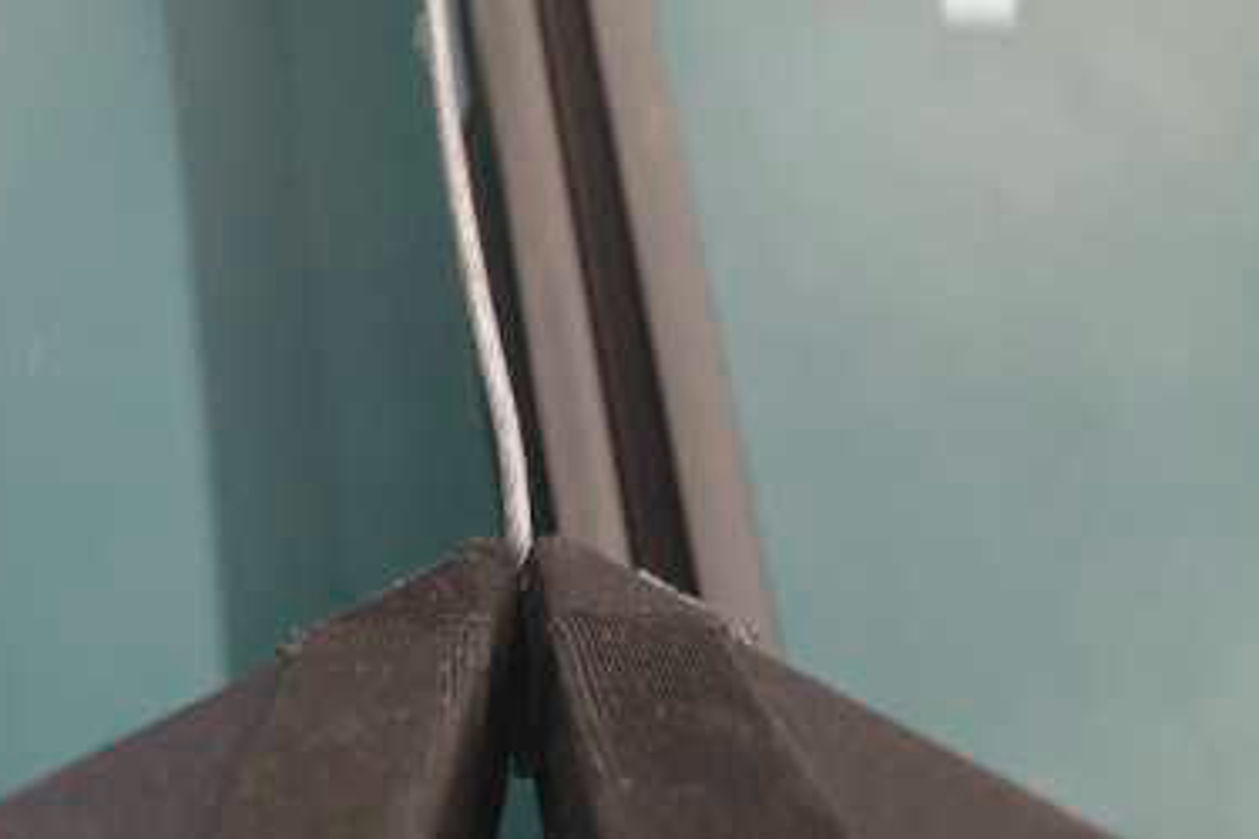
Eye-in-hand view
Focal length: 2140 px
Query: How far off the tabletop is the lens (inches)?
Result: 8.2 inches
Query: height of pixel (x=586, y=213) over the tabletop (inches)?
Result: 1.3 inches
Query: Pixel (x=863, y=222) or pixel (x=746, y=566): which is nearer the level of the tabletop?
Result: pixel (x=863, y=222)
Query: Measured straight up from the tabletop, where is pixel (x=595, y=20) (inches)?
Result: 1.4 inches
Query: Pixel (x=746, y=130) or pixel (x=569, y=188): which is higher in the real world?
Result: pixel (x=569, y=188)
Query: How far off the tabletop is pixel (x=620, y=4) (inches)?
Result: 1.4 inches
